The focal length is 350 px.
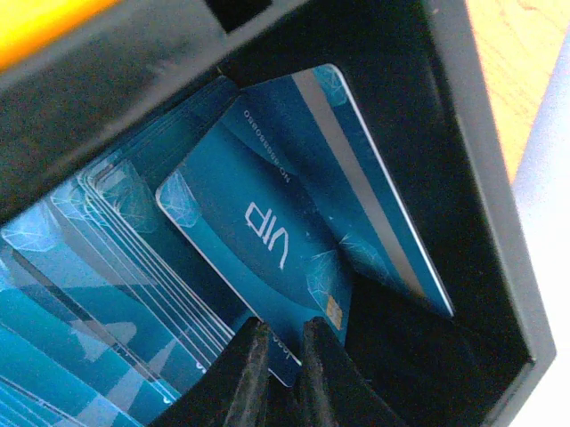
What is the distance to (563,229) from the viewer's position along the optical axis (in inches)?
8.79

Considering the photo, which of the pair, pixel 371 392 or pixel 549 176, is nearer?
pixel 371 392

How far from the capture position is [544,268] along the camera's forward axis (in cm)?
22.4

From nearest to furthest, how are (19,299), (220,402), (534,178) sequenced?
(220,402)
(19,299)
(534,178)

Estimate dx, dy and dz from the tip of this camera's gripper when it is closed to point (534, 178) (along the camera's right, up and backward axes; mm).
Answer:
(166, 55, -136)

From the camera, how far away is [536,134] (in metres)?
0.222

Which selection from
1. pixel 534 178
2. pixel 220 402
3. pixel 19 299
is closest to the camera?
pixel 220 402

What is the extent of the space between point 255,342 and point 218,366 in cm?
1.2

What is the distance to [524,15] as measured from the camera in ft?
0.609

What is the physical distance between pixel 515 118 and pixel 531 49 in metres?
0.039

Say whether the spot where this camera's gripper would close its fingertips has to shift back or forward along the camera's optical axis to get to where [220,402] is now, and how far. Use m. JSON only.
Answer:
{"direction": "back", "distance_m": 0.042}

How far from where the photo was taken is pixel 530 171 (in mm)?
228

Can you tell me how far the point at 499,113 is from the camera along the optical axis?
19.1cm

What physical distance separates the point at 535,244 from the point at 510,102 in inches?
3.92

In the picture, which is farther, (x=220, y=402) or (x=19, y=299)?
(x=19, y=299)

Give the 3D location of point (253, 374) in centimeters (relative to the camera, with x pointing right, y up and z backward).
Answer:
(-0.6, -3.1, -6.5)

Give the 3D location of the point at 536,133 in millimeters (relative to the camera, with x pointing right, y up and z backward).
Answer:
(162, 50, -221)

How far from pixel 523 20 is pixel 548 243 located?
138mm

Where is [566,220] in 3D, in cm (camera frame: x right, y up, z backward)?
(18.2, -0.5, -22.3)

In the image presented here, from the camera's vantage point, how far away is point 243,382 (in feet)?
0.194

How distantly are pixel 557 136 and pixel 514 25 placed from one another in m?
0.094

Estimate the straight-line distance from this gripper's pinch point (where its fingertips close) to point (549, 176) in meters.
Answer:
0.232

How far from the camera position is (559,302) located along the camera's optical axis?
0.703 ft

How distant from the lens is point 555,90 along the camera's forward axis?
222 mm

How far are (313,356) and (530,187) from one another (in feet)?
0.756

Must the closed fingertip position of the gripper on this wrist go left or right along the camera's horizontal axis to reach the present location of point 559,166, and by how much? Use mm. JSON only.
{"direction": "right", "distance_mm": 184}

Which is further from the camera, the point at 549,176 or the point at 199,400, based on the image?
the point at 549,176
